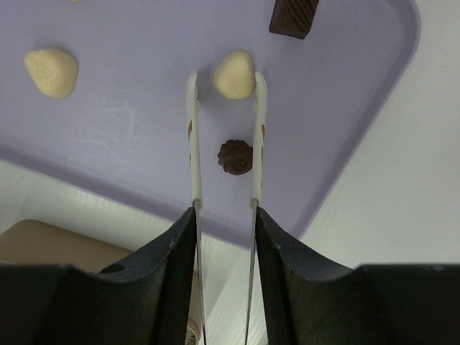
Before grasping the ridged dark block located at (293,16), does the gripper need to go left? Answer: no
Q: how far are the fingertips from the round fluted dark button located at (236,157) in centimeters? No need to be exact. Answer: 7 cm
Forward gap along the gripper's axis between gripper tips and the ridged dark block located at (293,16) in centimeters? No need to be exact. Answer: 11 cm
